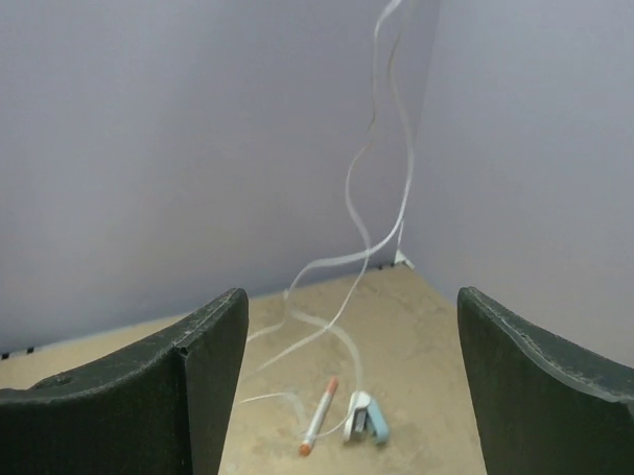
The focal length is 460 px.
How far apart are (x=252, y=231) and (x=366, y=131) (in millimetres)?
262

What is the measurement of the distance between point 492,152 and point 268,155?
349 mm

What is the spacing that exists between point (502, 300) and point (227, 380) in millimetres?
665

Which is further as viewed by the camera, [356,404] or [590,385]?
[356,404]

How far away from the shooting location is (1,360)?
651 mm

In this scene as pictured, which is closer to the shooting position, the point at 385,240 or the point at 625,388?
the point at 625,388

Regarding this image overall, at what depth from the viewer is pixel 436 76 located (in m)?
0.769

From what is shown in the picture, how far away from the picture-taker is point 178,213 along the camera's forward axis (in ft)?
2.347

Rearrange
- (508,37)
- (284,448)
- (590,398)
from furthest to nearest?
(508,37) > (284,448) > (590,398)

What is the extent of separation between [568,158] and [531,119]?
0.264 feet

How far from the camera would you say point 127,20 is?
1.873ft

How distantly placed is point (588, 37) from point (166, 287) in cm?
70.1

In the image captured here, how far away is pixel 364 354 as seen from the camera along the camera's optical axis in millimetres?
687

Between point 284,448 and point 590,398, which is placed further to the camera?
point 284,448

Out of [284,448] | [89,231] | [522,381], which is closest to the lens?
[522,381]

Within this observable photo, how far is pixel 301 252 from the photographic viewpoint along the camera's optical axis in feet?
2.804

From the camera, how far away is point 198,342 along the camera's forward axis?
0.105 m

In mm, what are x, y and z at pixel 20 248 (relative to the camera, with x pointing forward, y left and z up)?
(645, 400, -16)

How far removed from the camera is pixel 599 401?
0.059m

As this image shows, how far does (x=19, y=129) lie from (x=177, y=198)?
20.7cm

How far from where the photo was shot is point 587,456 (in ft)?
0.205

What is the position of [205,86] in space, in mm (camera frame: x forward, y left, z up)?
(644, 152, 208)

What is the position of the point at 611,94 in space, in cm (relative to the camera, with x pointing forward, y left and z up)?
(50.0, -34.3, 16.7)
